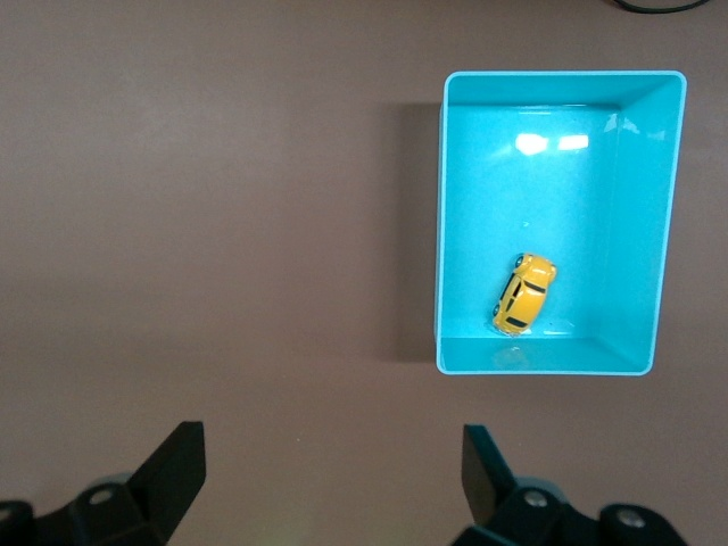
Input: Determine the left-right offset of the car near (521, 300) from the fingertips. Write numbers in words.
Output: Right by eight inches
Input: Given the gripper's current pointing direction, how far ahead of the fingertips is the car near (521, 300)? Write numbers in words.
Output: Fifteen inches
